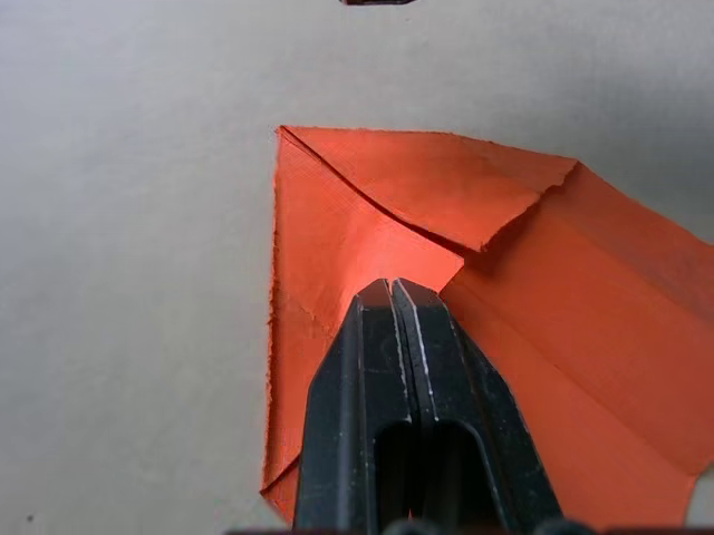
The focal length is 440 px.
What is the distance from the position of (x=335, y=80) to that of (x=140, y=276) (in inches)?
3.73

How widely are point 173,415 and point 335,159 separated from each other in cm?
8.1

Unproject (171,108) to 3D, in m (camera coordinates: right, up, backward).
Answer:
(-0.058, 0.049, -0.136)

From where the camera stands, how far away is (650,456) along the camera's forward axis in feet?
0.334

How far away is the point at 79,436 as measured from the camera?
9.1cm

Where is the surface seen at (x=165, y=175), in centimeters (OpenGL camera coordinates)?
(-5.5, 2.6, -12.5)

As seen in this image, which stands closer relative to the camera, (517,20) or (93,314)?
(93,314)

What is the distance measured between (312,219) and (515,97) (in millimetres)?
101

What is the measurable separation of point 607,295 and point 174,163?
12.8cm

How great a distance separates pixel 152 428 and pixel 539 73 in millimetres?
184

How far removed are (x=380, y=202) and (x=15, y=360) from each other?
9.6 cm

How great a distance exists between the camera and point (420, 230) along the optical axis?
122 millimetres

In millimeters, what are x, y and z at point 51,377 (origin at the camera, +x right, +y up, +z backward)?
(-68, -25, -96)

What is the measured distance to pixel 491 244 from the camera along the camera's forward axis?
0.399 feet

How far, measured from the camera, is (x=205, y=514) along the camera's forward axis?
8.8 centimetres

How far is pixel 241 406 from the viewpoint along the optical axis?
0.322 feet

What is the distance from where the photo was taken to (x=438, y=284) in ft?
0.352

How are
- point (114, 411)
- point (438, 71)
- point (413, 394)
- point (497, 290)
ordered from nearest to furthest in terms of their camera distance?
point (413, 394), point (114, 411), point (497, 290), point (438, 71)

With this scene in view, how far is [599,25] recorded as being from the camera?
19.8cm

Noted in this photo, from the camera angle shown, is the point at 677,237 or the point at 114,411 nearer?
the point at 114,411

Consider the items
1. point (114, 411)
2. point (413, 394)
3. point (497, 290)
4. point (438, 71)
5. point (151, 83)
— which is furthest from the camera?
point (438, 71)

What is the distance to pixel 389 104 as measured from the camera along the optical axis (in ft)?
0.508
